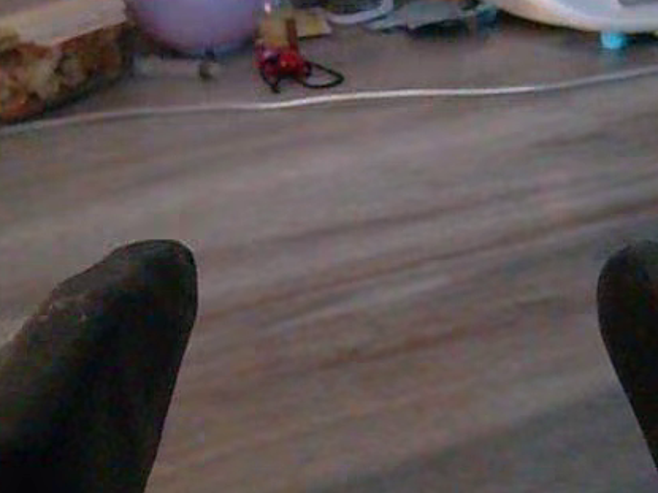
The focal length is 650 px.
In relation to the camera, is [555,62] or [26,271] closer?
[26,271]

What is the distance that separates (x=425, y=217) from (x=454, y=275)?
43 mm

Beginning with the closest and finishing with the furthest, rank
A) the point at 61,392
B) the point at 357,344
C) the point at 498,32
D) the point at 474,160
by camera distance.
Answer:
the point at 61,392
the point at 357,344
the point at 474,160
the point at 498,32

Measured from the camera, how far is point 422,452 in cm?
17.6

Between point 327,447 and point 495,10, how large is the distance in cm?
43.8

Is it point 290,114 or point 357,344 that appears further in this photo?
point 290,114

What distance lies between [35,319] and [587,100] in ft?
1.190

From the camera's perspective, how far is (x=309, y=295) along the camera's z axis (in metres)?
0.241

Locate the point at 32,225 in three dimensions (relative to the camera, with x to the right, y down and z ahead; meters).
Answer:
(-0.142, -0.010, 0.317)

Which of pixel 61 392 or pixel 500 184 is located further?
pixel 500 184

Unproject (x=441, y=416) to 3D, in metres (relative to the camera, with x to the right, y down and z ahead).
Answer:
(0.033, 0.049, 0.186)

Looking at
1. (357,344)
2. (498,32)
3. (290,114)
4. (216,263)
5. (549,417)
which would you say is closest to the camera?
(549,417)

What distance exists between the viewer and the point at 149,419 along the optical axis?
8.4 cm

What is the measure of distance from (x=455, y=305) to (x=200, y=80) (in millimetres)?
321

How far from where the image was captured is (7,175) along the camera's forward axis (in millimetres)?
372

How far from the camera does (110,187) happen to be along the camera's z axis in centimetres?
34.3

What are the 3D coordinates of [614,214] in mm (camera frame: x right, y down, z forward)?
(120, -13, 265)

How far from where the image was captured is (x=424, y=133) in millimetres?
356

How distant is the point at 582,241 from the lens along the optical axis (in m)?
0.251

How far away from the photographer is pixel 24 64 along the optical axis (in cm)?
43.0

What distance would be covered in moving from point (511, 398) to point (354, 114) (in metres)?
0.241

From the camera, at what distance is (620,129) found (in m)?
0.335

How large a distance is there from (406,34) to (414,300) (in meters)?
0.354
